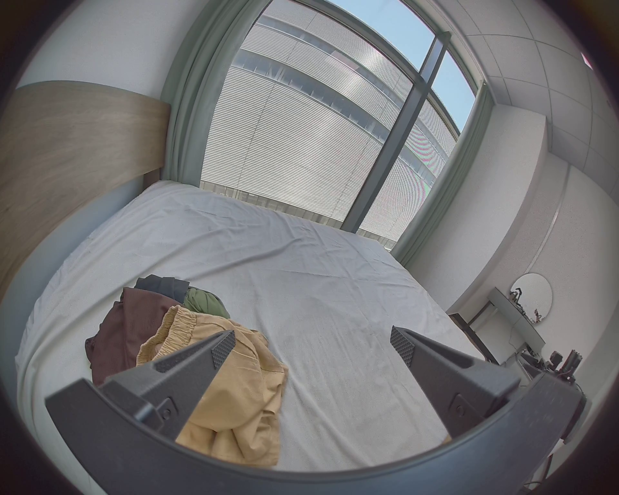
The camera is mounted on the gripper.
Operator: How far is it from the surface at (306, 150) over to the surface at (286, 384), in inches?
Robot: 53.0 inches
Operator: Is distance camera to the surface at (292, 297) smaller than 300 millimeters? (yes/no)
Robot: No
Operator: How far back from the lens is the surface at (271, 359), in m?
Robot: Roughly 0.301 meters from the viewpoint.
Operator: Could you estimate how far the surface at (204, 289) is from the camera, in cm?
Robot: Roughly 41.7 centimeters.
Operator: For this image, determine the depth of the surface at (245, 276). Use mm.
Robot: I'd estimate 535 millimeters.
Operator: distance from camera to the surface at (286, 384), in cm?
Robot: Somewhere near 30.6 centimeters.
